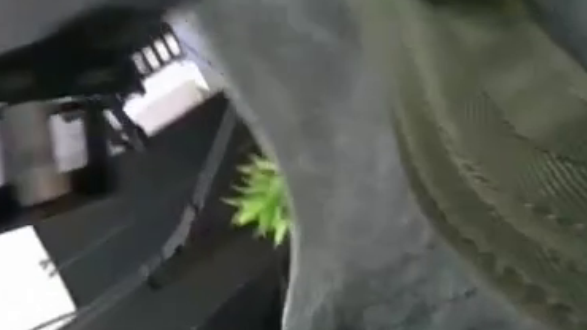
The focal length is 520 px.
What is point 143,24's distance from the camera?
120mm

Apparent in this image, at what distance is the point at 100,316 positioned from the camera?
0.649 meters

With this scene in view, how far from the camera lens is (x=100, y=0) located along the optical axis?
10.5 centimetres

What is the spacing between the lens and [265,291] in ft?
0.284

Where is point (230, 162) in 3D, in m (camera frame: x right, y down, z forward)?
(-0.077, -0.002, 0.632)

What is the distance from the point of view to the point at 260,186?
60.5 centimetres

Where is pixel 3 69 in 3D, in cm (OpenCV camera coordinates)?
(-6.9, -2.3, 12.2)

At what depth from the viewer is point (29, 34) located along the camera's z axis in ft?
0.376

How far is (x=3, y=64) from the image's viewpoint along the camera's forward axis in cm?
12.1

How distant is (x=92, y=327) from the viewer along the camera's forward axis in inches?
25.41

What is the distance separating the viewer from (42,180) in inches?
6.07
